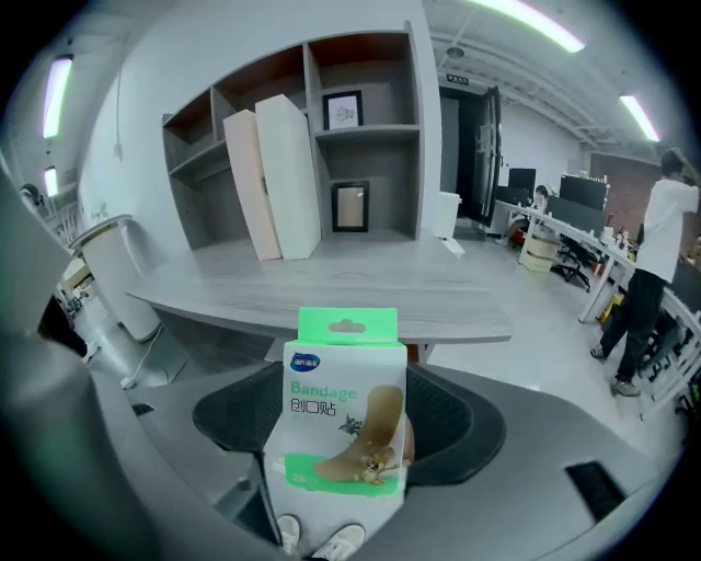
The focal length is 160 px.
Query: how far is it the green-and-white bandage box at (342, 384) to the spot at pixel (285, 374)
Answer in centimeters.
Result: 3.4 cm.
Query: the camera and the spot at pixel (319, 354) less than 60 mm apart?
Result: No.
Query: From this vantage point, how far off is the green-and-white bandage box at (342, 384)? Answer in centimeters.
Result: 8.3 cm.
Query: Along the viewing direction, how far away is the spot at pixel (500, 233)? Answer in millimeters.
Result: 2306 mm.
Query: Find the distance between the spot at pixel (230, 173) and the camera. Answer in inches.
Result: 19.0 in.
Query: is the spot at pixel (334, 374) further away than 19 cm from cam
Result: No.
